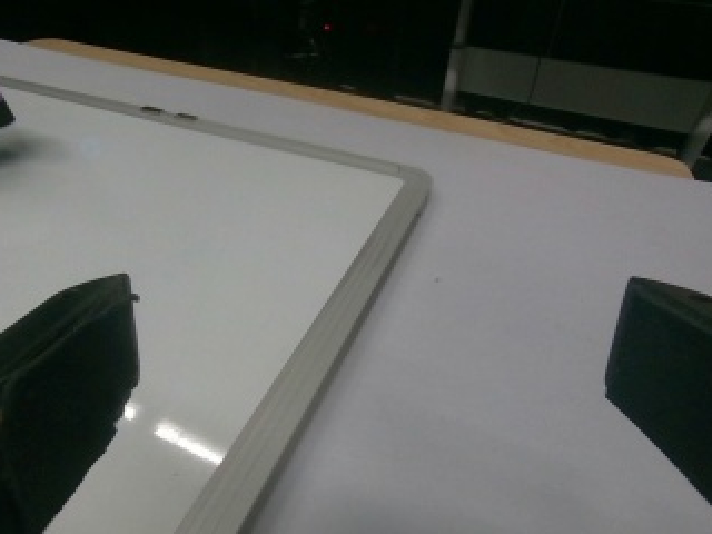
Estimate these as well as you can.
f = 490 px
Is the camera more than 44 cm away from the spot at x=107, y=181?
No.

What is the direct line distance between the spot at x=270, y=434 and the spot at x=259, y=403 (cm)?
It comes to 1.4 cm.

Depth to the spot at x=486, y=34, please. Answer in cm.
157.3 cm or so.

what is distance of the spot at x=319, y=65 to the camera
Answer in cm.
Its depth is about 193.6 cm.

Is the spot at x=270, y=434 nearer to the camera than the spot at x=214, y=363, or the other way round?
Closer: the spot at x=270, y=434

